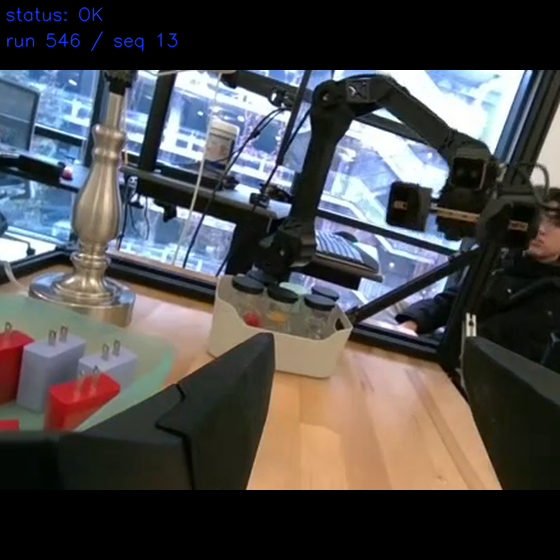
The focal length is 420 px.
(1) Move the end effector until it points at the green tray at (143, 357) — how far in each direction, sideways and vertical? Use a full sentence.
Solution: For a straight-on approach to the green tray at (143, 357), shift the end effector 193 millimeters to the left and 155 millimeters down.
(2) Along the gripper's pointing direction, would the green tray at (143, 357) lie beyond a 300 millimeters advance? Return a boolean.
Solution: False
